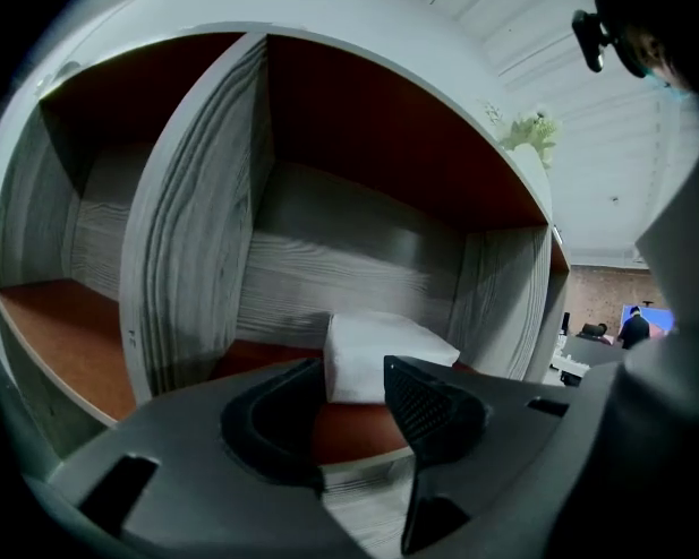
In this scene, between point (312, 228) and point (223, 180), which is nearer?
point (223, 180)

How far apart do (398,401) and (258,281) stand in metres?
0.159

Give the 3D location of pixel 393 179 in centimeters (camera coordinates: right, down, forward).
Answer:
(4.6, -10.5, 16.0)

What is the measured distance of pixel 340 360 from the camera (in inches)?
4.49

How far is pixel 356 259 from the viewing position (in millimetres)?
193

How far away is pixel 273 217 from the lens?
162 mm

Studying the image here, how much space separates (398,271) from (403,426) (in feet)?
0.555

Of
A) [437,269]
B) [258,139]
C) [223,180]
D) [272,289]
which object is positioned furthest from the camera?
[437,269]

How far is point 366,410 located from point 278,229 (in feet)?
0.588

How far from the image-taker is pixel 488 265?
7.99 inches

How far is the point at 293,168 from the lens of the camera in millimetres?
161

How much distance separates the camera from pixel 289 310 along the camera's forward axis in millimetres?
175

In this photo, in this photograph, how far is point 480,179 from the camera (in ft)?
0.377

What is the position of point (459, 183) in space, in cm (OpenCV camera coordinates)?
(10.4, -9.1, 13.3)

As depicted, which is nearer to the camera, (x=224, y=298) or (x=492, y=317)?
(x=224, y=298)

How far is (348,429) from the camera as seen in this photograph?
3.44 inches

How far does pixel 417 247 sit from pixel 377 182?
0.323ft

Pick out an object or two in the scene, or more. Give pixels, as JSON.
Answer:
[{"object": "pack", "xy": [382, 346]}]
